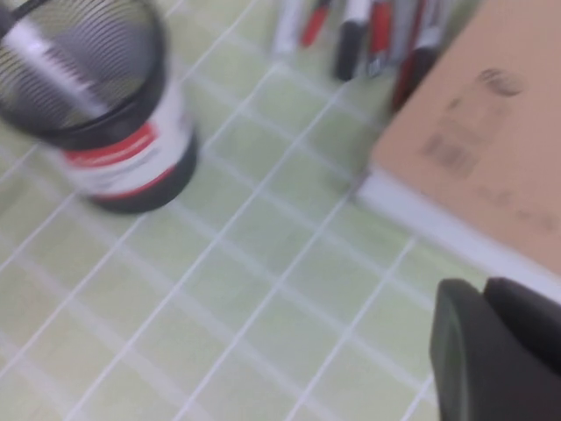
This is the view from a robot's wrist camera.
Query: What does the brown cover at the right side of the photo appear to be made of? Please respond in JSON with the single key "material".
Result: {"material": "cardboard or kraft paper"}
Query: The holder located at x=132, y=148 closer than the spot at pixel x=316, y=244? Answer yes or no.
Result: Yes
Query: Order the spot at pixel x=109, y=298 and the marker located at x=53, y=66 by distance to the camera: which is closest?
Result: marker located at x=53, y=66
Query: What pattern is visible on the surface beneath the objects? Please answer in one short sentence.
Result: The surface has a green and white checked pattern of pale lines crossing to form squares.
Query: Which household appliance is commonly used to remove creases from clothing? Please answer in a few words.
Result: A clothes iron
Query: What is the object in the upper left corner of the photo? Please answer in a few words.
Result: A pen holder
